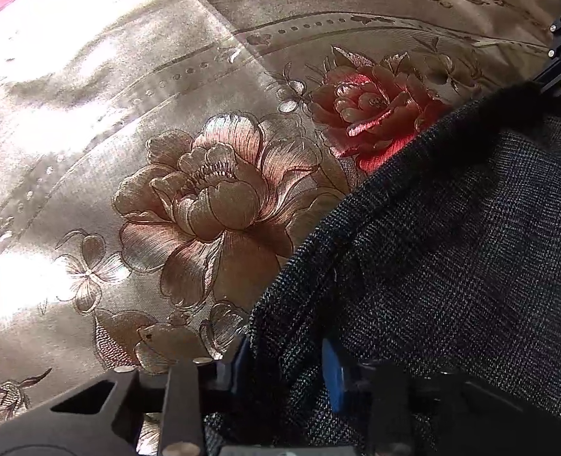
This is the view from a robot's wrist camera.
Tell me how far into the scene the spot at (135, 335) sits, measured from the camera. (Unit: cm) No need to be exact. Tell me briefly.
Roughly 14 centimeters from the viewpoint.

I'd like the distance from the camera to the spot at (186, 129). (Unit: cm) No need to be exact. Answer in a sentence.
The camera is 20 centimeters from the spot at (186, 129).

What's the distance between the spot at (259, 91) and the spot at (266, 54), in cm? No need to be exact. Tell me briefly.
About 4 centimeters apart.

